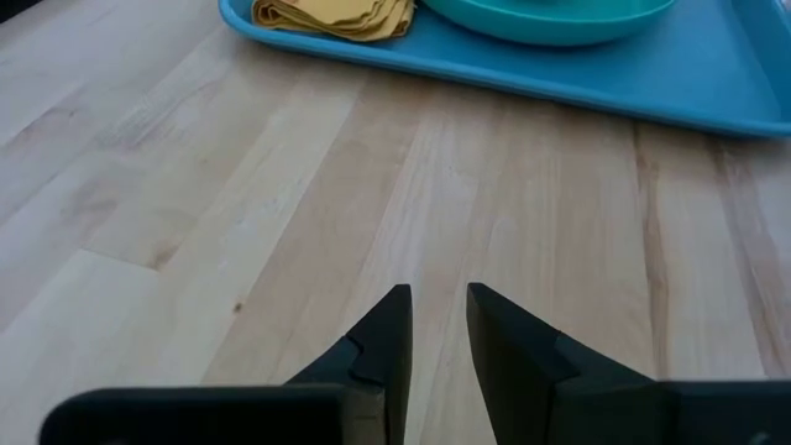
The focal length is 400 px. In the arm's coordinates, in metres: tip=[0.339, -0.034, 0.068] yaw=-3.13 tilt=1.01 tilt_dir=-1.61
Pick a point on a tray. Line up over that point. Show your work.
Tray: at (696, 74)
Spot straight below the gripper: (407, 383)
Gap right in the picture ≈ 0.226 m
Gap up in the picture ≈ 0.231 m
Picture right, in the arm's axes = (cos(yaw), sin(yaw)) = (cos(-3.13), sin(-3.13)) = (-1.000, -0.012)
Picture up, in the arm's axes = (-sin(yaw), cos(yaw)) = (0.012, -1.000)
Move = gap right × picture right + gap up × picture up = 0.226 × (-1.000, -0.012) + 0.231 × (0.012, -1.000) = (-0.223, -0.234) m
New position = tip + move = (0.339, -0.034) + (-0.223, -0.234) = (0.116, -0.268) m
Distance to move = √((-0.223)² + (-0.234)²) = 0.323 m
Lined up to begin with (within 0.02 m)? 0.323 ≥ 0.02, so no
